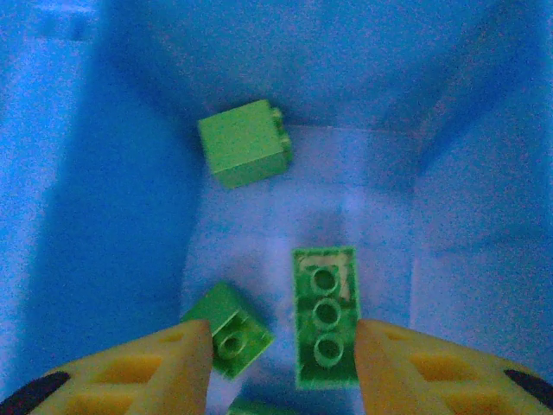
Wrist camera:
(1) At what distance from the camera does the spot at (268,47) appear? Reply in plain English.
Solution: Estimated at 5.3 in.
(2) how far away is the spot at (87,72) from the camera in this shot
Reply in plain English.
Solution: 4.1 in, roughly.
(3) What's the range from the camera to the spot at (38,286)? Reply in plain English.
Solution: Maybe 3.6 in.
